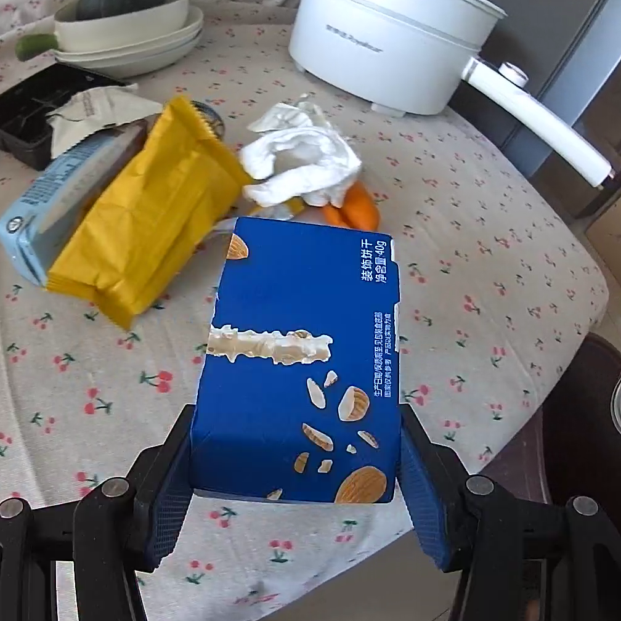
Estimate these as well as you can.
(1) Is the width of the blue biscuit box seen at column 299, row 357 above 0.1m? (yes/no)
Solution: no
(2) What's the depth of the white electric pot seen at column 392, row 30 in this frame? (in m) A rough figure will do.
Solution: approx. 0.29m
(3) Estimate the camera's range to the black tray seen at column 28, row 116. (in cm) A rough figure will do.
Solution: approx. 22cm
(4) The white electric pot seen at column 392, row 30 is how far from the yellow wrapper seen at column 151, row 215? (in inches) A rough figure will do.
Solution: approx. 12in
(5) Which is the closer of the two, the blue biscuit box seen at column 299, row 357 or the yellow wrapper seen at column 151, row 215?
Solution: the blue biscuit box
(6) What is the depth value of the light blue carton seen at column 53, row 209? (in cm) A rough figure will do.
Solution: approx. 16cm
